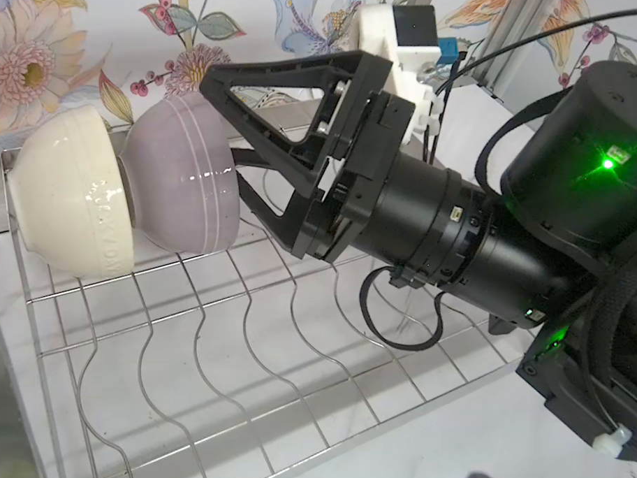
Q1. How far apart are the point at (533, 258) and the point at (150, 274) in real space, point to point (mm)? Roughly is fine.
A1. Roughly 274 millimetres

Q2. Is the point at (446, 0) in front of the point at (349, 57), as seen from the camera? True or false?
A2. False

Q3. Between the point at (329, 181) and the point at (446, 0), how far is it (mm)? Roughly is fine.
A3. Roughly 487 millimetres

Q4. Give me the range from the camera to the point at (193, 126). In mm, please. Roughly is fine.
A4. Roughly 298 millimetres

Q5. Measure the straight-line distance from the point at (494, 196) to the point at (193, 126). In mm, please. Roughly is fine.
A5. Roughly 180 millimetres

